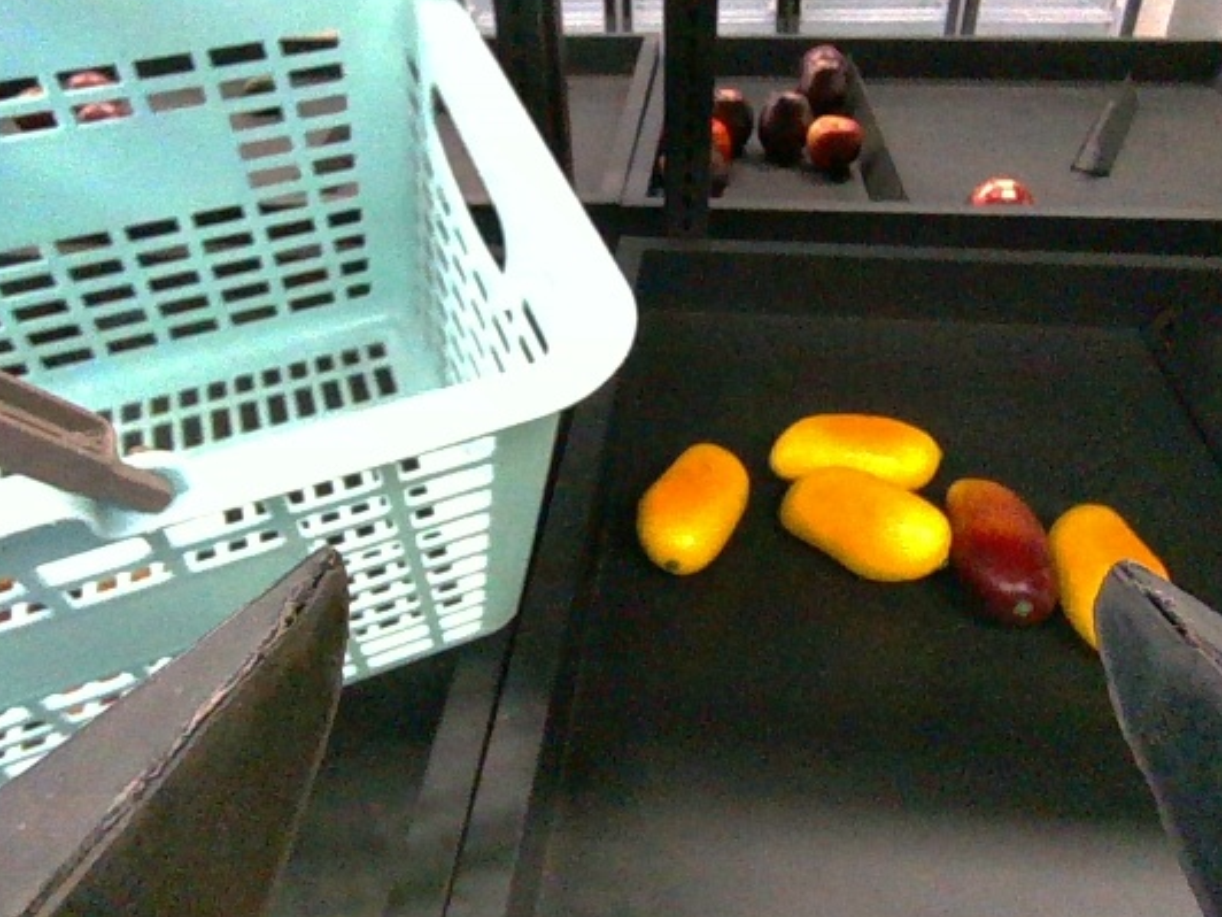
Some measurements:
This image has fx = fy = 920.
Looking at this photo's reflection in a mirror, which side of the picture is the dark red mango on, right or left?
left
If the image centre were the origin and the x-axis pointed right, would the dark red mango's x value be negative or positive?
positive
